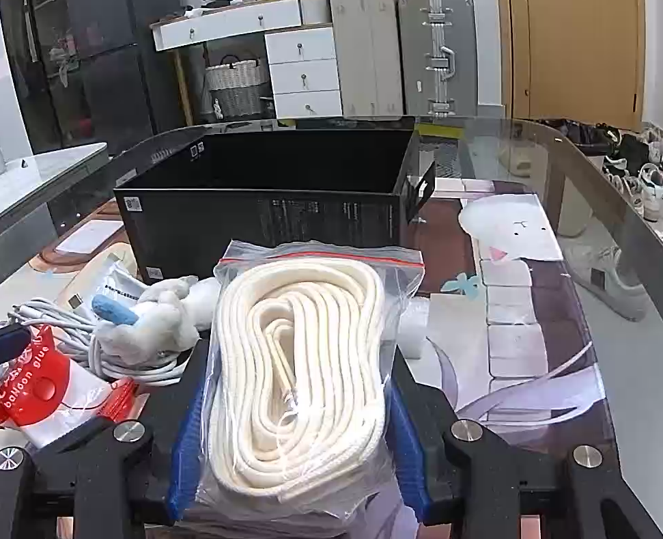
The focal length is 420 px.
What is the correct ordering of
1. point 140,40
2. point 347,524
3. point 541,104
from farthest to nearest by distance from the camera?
point 541,104, point 140,40, point 347,524

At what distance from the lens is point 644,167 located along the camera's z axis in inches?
45.96

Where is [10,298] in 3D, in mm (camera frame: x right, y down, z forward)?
(-261, 28, 269)

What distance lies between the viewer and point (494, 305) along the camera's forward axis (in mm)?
234

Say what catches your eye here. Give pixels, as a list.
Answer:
- black box [277,186]
- bagged cream rope [298,364]

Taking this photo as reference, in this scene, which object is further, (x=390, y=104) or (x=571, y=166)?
(x=390, y=104)

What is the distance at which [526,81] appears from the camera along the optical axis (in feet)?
6.675

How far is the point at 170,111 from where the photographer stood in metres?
2.204

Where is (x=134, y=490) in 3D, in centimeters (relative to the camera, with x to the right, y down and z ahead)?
(-3.4, 4.1, 6.2)

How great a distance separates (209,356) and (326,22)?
2007 mm

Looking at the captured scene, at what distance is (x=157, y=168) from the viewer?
0.894ft

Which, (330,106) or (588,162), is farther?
(330,106)

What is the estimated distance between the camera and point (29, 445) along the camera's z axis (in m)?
0.155

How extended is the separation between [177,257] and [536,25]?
2.412 meters

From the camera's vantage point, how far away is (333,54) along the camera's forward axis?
1789 mm

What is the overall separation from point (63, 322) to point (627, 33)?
275.9cm

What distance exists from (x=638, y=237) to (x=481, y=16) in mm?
2157

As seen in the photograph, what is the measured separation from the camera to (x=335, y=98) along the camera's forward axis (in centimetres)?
191.4
